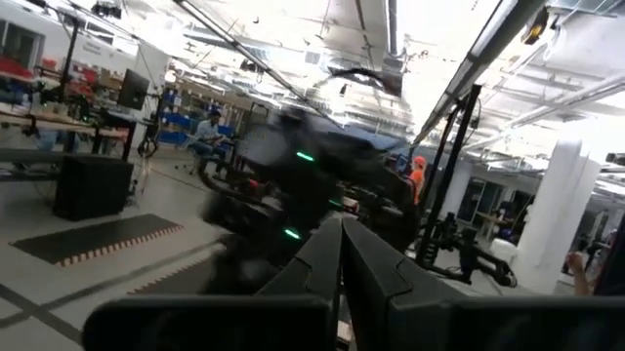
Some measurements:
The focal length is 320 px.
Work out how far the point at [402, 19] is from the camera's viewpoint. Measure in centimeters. 341.4 centimeters.
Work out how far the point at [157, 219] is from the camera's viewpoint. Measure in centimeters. 383.9 centimeters.
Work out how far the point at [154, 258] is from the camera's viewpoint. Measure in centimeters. 288.4 centimeters.
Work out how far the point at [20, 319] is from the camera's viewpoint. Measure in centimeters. 177.1 centimeters.
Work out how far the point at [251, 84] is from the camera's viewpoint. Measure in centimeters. 567.9 centimeters.
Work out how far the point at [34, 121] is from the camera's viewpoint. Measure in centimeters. 293.1 centimeters.
